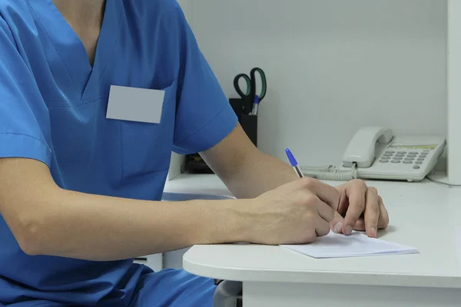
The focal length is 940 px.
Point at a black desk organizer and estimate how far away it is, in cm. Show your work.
Pixel: (245, 124)
Opposite edges: (188, 172), (257, 115)
Size in pixels = sqrt((257 - 188)^2 + (172 - 115)^2) = 89 px
True size: about 18.9 cm
Depth = focal length * true size / size in pixels = 940 * 18.9 / 89 = 199.6 cm
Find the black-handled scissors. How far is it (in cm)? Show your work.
Pixel: (250, 89)
Opposite edges: (244, 113), (256, 67)
Size in pixels = sqrt((256 - 244)^2 + (113 - 67)^2) = 48 px
True size: about 10.1 cm
Depth = focal length * true size / size in pixels = 940 * 10.1 / 48 = 197.8 cm
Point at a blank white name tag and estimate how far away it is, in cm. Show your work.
Pixel: (135, 104)
Opposite edges: (108, 102), (162, 106)
Size in pixels = sqrt((162 - 108)^2 + (106 - 102)^2) = 54 px
True size: about 8.6 cm
Depth = focal length * true size / size in pixels = 940 * 8.6 / 54 = 149.7 cm
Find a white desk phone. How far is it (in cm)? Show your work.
Pixel: (385, 157)
Opposite edges: (300, 168), (443, 148)
Size in pixels = sqrt((443 - 300)^2 + (168 - 148)^2) = 144 px
True size: about 28.7 cm
Depth = focal length * true size / size in pixels = 940 * 28.7 / 144 = 187.3 cm
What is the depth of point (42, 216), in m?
1.25
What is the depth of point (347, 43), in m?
2.03
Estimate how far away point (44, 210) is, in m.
1.25
